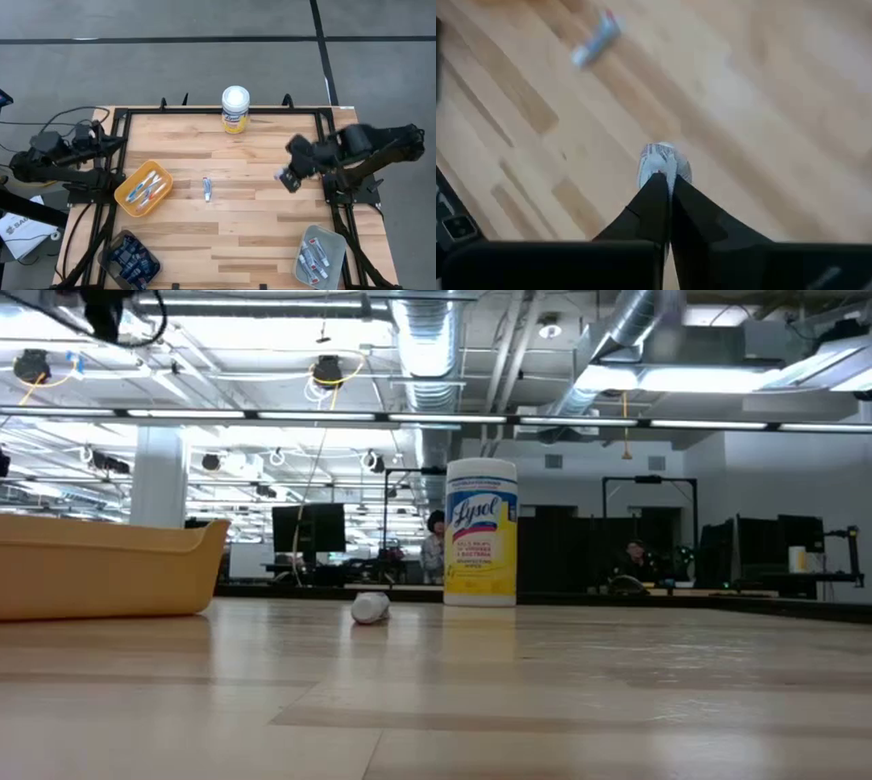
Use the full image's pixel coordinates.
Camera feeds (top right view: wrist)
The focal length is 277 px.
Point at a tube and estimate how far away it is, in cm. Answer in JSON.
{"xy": [594, 40], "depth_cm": 44.4}
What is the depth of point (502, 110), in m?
0.49
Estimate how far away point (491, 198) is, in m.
0.47
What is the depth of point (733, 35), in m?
0.40
